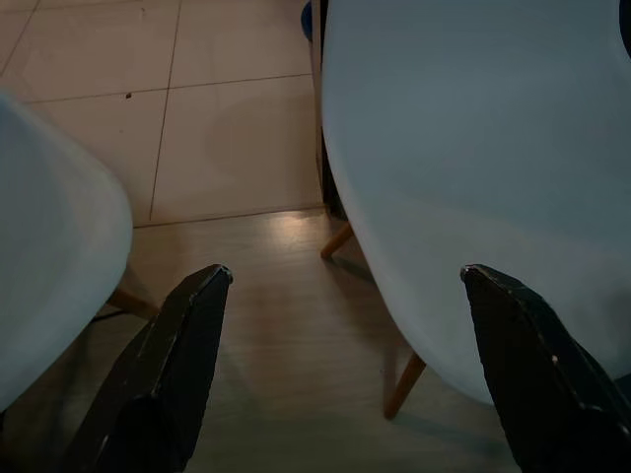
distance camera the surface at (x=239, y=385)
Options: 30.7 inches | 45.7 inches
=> 30.7 inches
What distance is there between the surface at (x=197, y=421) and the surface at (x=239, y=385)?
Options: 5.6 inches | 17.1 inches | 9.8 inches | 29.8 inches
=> 29.8 inches
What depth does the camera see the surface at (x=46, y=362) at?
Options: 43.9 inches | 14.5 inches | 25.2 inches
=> 14.5 inches
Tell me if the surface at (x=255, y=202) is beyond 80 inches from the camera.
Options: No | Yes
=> No
